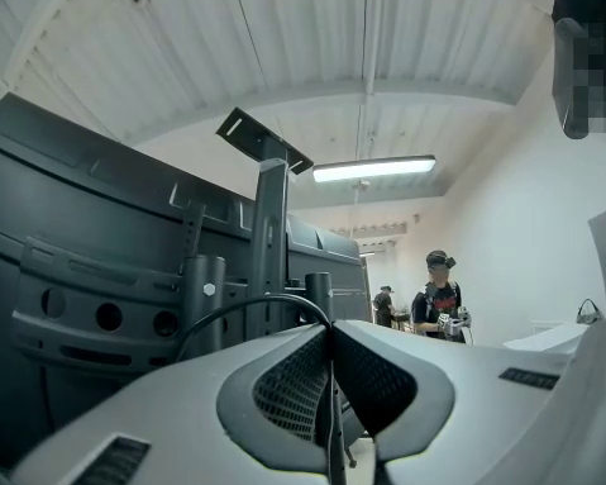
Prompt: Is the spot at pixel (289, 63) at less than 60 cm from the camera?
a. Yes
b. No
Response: b

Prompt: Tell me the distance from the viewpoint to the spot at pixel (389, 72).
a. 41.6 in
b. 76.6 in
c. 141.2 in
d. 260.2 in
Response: a

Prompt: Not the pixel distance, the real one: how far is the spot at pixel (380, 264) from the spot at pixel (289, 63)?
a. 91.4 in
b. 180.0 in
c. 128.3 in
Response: b

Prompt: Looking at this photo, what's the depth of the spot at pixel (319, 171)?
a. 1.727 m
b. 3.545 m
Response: a

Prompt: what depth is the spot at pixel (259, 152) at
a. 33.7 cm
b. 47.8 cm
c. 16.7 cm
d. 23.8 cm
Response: b

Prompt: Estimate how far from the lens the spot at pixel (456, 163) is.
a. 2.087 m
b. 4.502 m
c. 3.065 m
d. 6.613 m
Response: a

